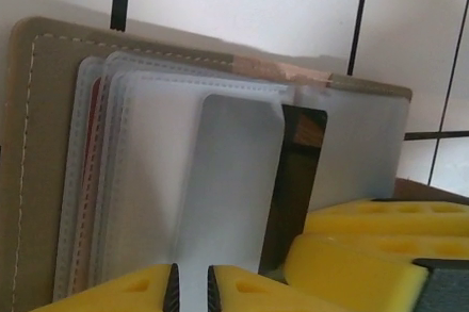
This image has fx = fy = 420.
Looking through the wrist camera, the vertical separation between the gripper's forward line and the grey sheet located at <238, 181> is 1.2cm up.
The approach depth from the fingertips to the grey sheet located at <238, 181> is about 2.3cm.
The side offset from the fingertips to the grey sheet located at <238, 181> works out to 1.2cm to the right.
